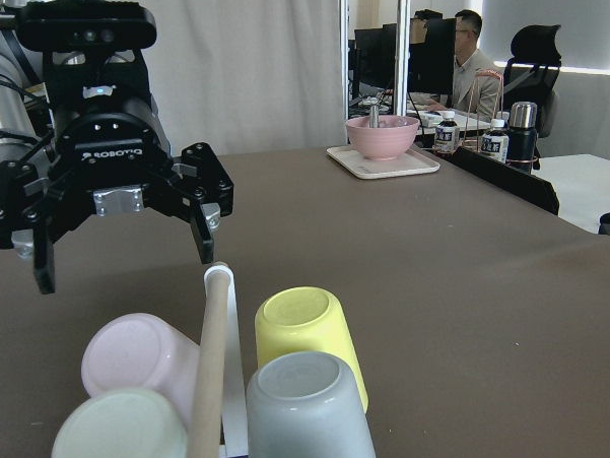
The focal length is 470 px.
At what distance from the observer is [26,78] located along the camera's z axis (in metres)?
0.457

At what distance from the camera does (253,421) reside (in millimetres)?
246

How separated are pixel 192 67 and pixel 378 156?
3.261 feet

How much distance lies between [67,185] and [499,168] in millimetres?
935

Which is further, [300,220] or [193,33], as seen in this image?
[193,33]

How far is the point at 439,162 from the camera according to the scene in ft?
4.009

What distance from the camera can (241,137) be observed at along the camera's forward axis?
198.1cm

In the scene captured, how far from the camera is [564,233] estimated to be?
78.9 cm

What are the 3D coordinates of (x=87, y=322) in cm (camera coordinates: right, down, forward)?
(-27.5, 11.8, 59.3)

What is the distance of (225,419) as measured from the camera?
35.8 cm

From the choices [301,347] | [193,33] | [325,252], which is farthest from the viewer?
[193,33]

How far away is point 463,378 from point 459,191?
1.980ft

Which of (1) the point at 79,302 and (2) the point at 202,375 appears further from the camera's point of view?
(1) the point at 79,302

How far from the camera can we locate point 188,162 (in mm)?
318

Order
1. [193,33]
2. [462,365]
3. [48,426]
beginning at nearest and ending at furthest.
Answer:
1. [48,426]
2. [462,365]
3. [193,33]

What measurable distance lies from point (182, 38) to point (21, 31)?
168.7 cm

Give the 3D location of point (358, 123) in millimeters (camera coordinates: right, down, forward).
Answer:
(153, -300, 1333)

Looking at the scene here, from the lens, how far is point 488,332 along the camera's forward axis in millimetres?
542

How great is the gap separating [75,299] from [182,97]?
1395mm

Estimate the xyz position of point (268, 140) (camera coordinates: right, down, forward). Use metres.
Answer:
(-0.156, -0.377, 1.998)

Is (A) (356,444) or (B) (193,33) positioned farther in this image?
(B) (193,33)

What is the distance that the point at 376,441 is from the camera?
40.7 centimetres

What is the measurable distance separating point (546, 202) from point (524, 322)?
1.377 ft
